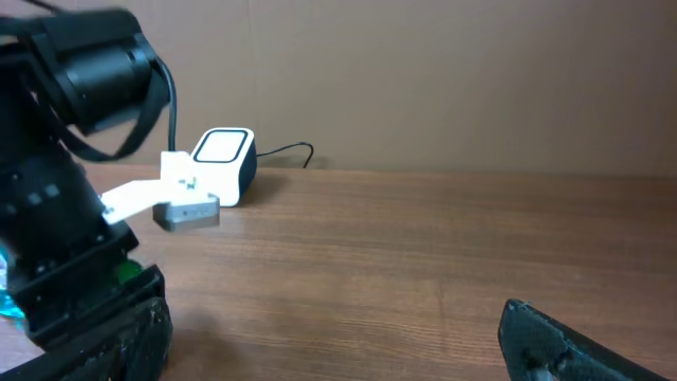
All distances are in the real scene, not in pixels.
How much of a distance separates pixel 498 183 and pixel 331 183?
28.0cm

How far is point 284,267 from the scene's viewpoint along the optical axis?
15.47 inches

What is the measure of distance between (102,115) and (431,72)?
19.13 inches

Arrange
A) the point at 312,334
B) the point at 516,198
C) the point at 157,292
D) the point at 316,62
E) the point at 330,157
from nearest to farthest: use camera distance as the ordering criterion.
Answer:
1. the point at 157,292
2. the point at 312,334
3. the point at 516,198
4. the point at 316,62
5. the point at 330,157

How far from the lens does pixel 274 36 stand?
1.853ft

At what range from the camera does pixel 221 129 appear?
0.570 metres

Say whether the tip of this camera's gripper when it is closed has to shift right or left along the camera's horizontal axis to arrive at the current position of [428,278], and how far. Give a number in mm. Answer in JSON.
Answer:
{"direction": "right", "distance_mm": 102}

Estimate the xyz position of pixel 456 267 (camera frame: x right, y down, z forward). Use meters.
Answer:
(0.137, 0.088, 0.387)

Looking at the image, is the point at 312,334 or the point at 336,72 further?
the point at 336,72

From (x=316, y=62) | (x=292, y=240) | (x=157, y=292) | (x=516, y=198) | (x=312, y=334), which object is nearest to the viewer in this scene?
(x=157, y=292)

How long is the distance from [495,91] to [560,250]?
28.0 centimetres

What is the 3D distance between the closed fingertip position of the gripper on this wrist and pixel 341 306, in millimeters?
257

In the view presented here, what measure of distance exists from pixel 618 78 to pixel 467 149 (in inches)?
9.67

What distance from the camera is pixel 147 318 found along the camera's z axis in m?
0.084

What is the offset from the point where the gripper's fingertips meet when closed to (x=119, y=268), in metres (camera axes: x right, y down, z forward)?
(-0.137, 0.015, 0.120)

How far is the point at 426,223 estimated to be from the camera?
0.467 meters

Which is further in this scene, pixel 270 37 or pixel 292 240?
pixel 270 37

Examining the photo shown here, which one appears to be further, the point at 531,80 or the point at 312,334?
the point at 531,80

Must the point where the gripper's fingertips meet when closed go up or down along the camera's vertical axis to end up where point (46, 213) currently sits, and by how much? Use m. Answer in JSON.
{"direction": "up", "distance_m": 0.021}

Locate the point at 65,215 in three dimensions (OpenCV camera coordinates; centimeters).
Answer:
(-15.9, 1.5, 19.9)

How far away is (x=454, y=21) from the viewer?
0.524 m

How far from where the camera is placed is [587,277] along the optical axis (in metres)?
0.368

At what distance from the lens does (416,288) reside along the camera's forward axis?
0.359 metres

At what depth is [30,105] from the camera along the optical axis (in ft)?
0.618

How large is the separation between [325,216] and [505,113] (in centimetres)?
35.5

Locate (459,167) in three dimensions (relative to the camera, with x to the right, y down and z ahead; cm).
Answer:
(22.9, -4.0, 63.1)

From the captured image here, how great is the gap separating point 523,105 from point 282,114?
41.2 cm
